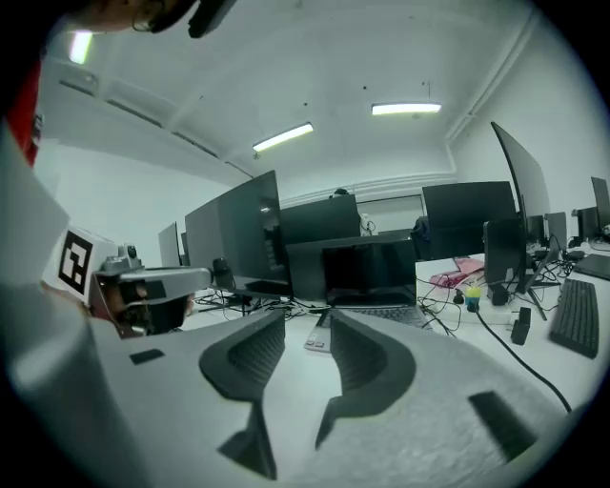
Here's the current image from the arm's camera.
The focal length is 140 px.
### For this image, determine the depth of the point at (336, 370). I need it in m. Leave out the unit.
0.23

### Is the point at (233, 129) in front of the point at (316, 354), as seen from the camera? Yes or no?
no

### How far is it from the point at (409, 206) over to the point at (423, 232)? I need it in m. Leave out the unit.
1.98

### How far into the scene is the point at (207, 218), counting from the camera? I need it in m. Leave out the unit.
0.52

